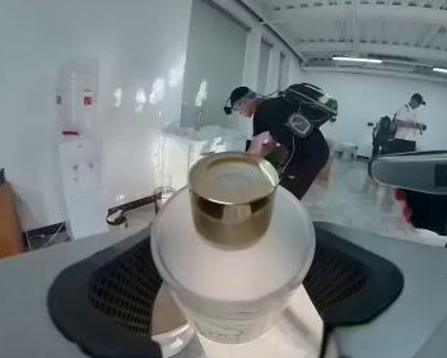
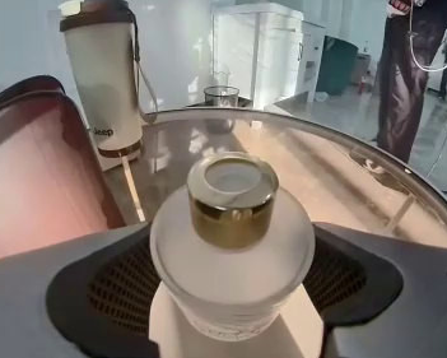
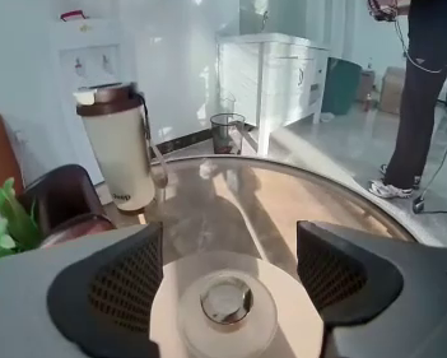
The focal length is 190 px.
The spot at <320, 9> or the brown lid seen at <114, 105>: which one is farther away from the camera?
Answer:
the spot at <320, 9>
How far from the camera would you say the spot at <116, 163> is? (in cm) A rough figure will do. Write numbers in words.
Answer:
twenty-three centimetres
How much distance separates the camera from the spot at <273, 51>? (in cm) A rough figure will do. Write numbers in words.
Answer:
ninety-three centimetres
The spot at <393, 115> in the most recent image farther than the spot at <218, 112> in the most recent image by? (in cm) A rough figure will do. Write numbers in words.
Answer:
sixty-two centimetres
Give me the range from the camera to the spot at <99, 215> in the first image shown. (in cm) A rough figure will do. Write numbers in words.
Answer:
one hundred thirty-eight centimetres
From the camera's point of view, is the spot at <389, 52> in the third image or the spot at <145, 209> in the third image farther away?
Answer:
the spot at <389, 52> in the third image
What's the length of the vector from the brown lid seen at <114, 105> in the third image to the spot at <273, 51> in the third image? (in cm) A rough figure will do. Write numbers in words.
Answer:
one hundred seven centimetres
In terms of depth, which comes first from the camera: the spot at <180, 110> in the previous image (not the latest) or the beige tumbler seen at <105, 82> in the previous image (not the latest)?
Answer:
the beige tumbler seen at <105, 82> in the previous image (not the latest)
